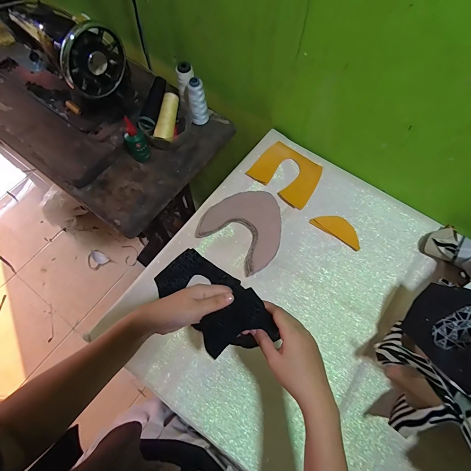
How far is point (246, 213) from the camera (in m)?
0.60
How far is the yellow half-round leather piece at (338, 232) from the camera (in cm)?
62.1
